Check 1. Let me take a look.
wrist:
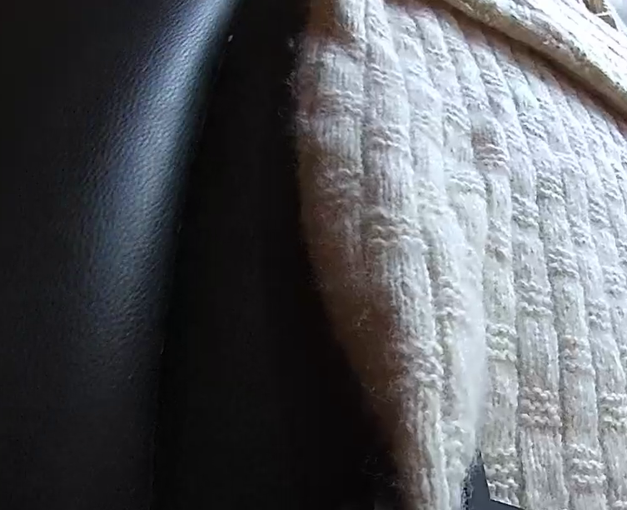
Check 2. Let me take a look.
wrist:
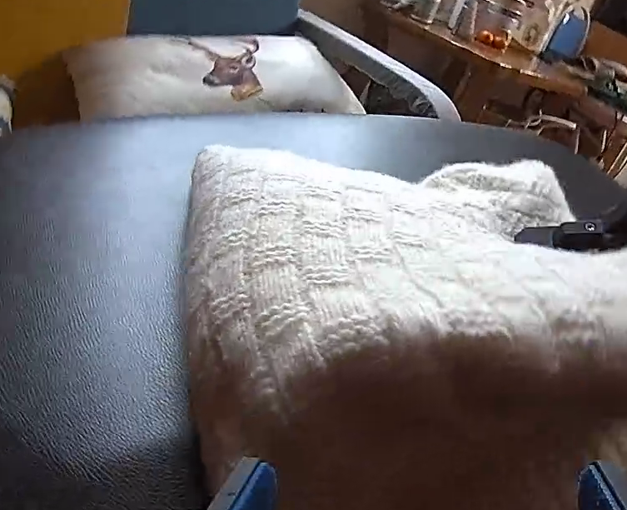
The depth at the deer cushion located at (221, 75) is 82.7 centimeters.
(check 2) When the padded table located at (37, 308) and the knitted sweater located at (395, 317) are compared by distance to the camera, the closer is the knitted sweater.
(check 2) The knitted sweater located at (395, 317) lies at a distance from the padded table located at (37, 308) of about 21.9 centimeters.
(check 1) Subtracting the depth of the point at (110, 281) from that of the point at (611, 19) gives 27.7 centimeters.
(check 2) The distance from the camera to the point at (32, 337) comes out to 25.0 centimeters.
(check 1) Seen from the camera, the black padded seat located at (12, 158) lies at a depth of 14.5 centimeters.
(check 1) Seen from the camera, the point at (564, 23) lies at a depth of 28.7 centimeters.
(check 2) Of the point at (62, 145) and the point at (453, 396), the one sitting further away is the point at (62, 145).
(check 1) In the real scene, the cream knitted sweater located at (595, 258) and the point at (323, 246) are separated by 11.7 centimeters, point to point.
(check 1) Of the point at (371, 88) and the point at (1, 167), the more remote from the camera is the point at (371, 88).
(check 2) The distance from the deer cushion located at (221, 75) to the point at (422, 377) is 78.7 centimeters.
